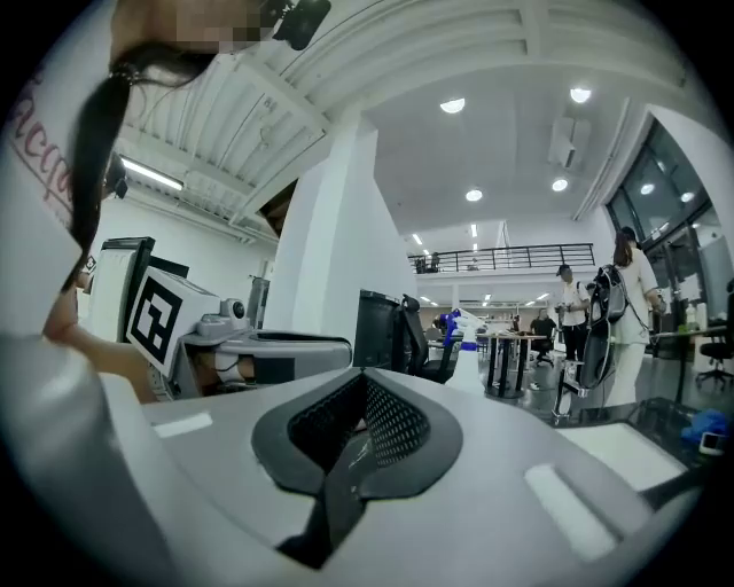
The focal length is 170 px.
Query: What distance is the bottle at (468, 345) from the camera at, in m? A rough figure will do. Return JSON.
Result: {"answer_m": 0.3}
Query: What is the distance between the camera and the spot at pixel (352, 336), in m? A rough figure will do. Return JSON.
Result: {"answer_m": 0.8}
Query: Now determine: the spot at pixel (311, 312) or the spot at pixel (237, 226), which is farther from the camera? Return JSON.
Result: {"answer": "spot at pixel (237, 226)"}
